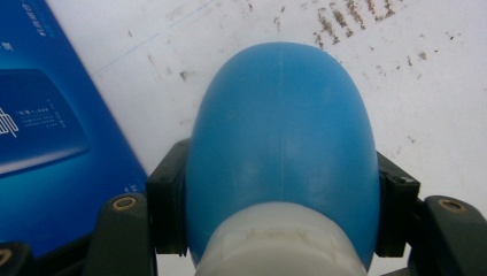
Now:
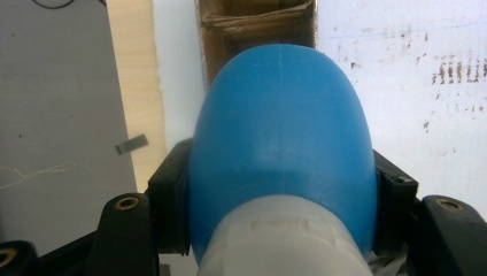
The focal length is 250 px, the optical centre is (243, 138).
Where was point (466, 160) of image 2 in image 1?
[440, 147]
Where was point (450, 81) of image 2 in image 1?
[347, 32]
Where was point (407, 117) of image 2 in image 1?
hidden
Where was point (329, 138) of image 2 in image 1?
moved
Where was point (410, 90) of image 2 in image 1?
hidden
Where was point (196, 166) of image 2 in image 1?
on the gripper
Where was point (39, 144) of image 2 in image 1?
hidden
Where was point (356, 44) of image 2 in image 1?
[171, 41]
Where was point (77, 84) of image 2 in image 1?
hidden
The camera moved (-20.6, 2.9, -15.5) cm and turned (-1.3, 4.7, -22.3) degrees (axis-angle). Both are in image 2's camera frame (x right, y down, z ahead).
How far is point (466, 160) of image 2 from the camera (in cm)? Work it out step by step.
Match in image 1: (440, 147)
Lens distortion: small
With the camera's turn undone = (440, 147) rotated by (1.3, -4.7, 22.3) degrees = (393, 207)
Disparity in x = 393 - 466 = -73 px
Pixels from centre = 393 - 243 = 150 px
Depth = (focal length · move right - pixels from centre · move ahead) / disparity = (250 · (-20.6) - 150 · (-15.5)) / (-73) = (-5150 - (-2325)) / (-73) = -2825 / (-73) = 38.7 cm
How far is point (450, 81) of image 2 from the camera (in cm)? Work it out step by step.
Match in image 1: (347, 32)
Lens distortion: small
With the camera's turn undone = (347, 32) rotated by (1.3, -4.7, 22.3) degrees = (357, 72)
Disparity in x = 357 - 450 = -93 px
Pixels from centre = 357 - 243 = 114 px
Depth = (focal length · move right - pixels from centre · move ahead) / disparity = (250 · (-20.6) - 114 · (-15.5)) / (-93) = (-5150 - (-1767)) / (-93) = -3383 / (-93) = 36.4 cm
